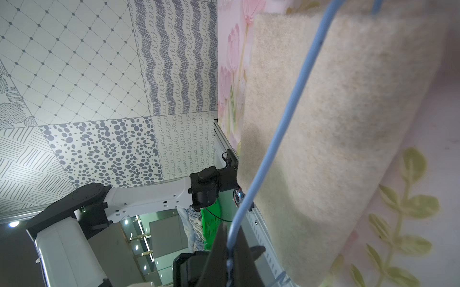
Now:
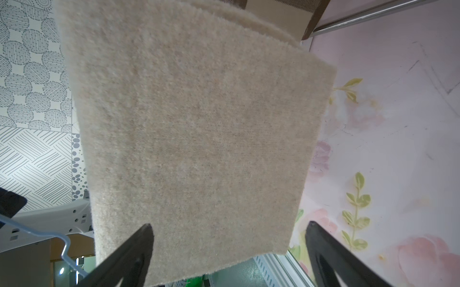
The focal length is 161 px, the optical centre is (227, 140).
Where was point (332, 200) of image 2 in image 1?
hidden
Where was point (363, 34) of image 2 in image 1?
out of view
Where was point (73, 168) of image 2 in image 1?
[60, 160]
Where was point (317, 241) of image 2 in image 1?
on the gripper
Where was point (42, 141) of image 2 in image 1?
[13, 140]
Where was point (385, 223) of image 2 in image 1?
out of view
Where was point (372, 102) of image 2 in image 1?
out of view
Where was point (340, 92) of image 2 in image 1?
out of view
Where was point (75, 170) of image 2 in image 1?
[63, 162]
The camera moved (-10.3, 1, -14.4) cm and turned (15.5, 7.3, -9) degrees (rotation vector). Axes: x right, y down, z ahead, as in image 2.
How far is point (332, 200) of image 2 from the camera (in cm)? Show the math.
In image 1: hidden, so can't triangulate
Estimated depth ≈ 30.3 cm
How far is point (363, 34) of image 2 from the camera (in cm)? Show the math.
In image 1: out of view, so can't triangulate
Estimated depth ≈ 28.8 cm
